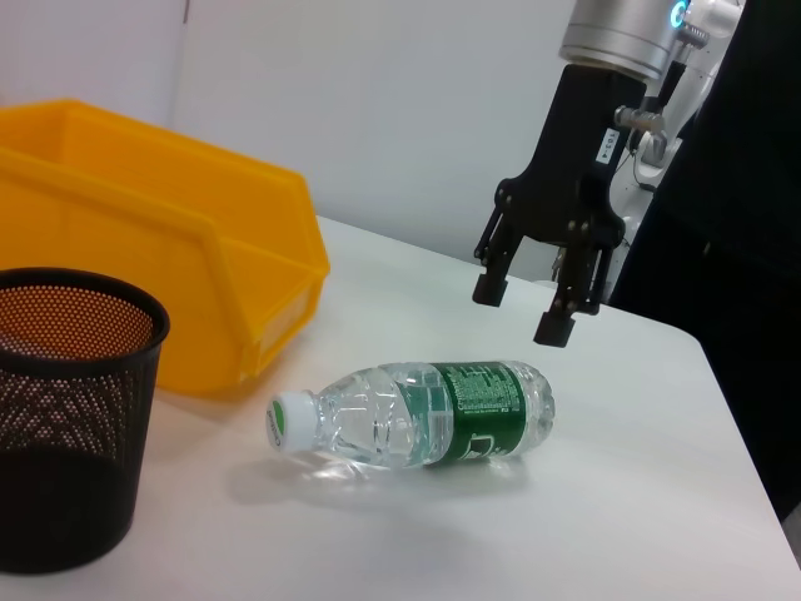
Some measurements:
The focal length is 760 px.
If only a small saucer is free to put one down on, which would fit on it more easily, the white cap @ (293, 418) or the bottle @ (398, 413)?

the white cap

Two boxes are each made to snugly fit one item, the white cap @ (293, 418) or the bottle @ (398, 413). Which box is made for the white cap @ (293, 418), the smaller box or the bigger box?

the smaller box

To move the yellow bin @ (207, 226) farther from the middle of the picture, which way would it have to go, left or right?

left

